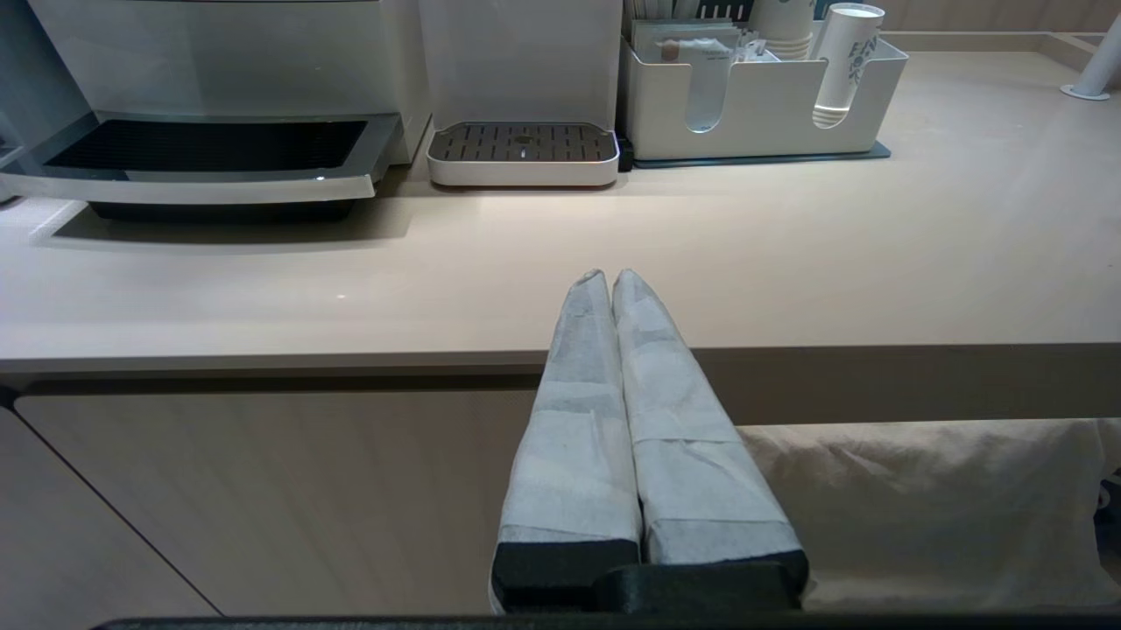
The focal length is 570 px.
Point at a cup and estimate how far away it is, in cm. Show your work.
Location: (846, 40)
Opposite edges: (813, 46), (863, 67)
Size in pixels = √((863 − 813)² + (67 − 46)²) = 54 px
True size ≈ 5.3 cm
Distance from the camera = focal length × true size ÷ size in pixels = 570 × 5.3 ÷ 54 = 55.9 cm
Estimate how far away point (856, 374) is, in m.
0.425
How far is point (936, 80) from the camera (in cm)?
81.8
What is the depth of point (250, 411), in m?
0.425
